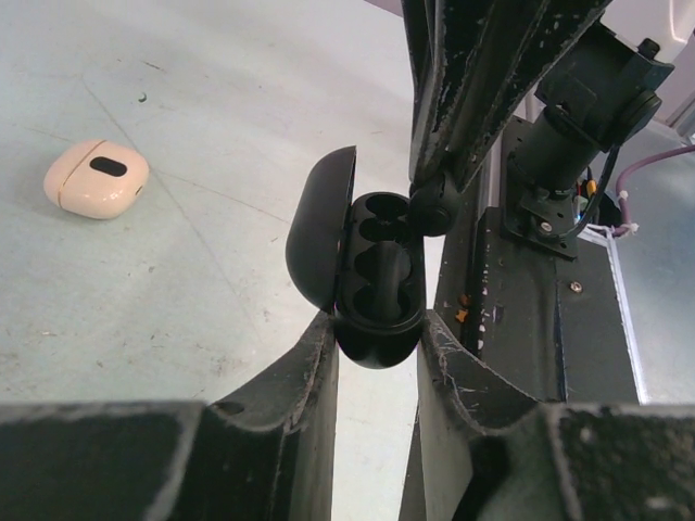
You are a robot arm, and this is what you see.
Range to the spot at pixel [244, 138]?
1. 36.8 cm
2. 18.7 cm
1. 36.8 cm
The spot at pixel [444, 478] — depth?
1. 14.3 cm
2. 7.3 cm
2. 7.3 cm
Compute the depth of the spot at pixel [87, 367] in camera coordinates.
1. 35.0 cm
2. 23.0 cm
2. 23.0 cm
